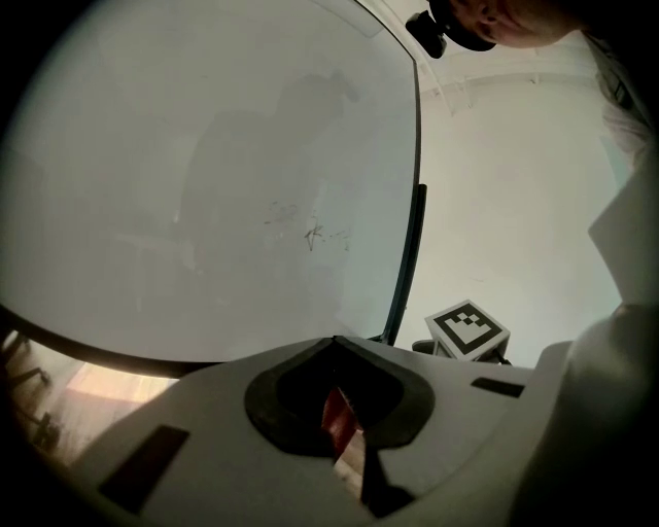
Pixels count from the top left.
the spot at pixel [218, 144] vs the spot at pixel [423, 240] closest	spot at pixel [218, 144]
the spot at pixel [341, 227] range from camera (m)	0.17
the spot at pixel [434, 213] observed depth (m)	1.35
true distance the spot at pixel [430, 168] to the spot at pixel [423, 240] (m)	0.82
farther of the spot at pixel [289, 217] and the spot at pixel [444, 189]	spot at pixel [444, 189]
